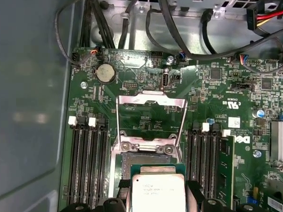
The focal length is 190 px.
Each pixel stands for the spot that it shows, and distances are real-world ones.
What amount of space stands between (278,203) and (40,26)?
24.8 centimetres

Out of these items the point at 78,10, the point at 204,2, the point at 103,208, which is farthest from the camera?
the point at 78,10

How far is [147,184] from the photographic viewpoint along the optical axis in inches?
5.67

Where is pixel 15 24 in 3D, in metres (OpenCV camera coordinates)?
(-0.083, -0.054, 0.123)

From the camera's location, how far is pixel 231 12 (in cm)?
22.6

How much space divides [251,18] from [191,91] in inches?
3.51

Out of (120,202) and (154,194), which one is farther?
(154,194)

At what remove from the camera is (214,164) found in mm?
196

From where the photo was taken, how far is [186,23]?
8.95 inches

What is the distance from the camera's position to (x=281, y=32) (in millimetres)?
189

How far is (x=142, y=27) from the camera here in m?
0.228

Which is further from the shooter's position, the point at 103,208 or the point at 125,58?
the point at 125,58

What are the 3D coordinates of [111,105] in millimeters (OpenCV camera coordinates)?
(-33, -1, 206)

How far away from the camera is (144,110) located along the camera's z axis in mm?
205

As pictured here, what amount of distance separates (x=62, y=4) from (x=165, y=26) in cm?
11.6

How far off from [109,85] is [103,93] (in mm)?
11

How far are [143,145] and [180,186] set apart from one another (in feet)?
0.212

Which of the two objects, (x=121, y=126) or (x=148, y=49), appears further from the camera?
(x=148, y=49)

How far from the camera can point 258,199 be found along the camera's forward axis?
0.595ft

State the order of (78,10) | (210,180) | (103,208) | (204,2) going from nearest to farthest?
1. (103,208)
2. (204,2)
3. (210,180)
4. (78,10)

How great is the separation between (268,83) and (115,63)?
0.173 m

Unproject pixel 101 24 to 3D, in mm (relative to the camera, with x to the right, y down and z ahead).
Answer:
(-47, -97, 223)

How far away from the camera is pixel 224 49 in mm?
223
